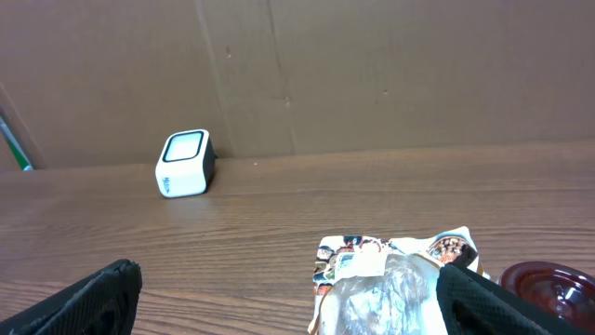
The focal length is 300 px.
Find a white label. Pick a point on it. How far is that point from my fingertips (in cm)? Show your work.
Where the fingertips would meet: pixel (294, 277), depth ≈ 9.5 cm
White label: pixel (358, 264), depth ≈ 27.7 cm
Forward = object depth - fingertip depth = 27.7 - 9.5 = 18.2 cm
Right of the fingertips ≈ 5.9 cm
Down from the fingertips ≈ 5.6 cm
Straight-line distance = √(forward² + right² + down²) = √(18.2² + 5.9² + 5.6²) = 19.9 cm
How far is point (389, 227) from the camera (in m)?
0.40
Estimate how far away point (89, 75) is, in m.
0.69
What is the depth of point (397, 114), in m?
0.58
